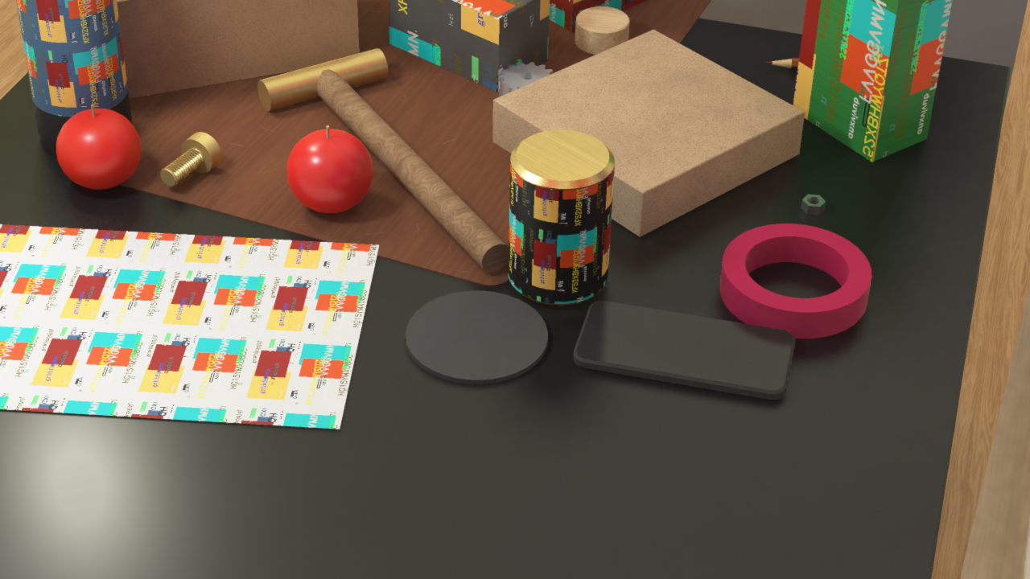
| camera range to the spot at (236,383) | 1.3 m |
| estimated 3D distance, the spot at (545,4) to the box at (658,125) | 0.2 m |
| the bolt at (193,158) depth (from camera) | 1.4 m |
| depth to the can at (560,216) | 1.3 m |
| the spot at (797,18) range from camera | 2.0 m |
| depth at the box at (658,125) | 1.5 m |
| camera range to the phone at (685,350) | 1.3 m |
